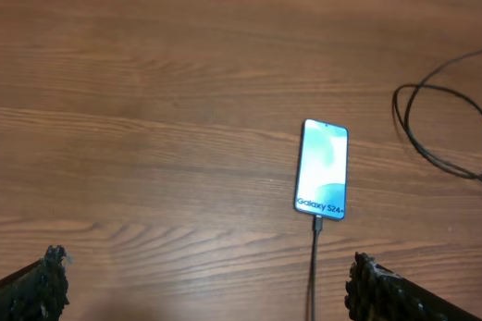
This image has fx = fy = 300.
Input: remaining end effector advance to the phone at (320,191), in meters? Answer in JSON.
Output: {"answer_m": 0.316}
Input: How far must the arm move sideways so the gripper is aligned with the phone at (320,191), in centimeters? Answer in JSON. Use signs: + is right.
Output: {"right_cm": 16.2}
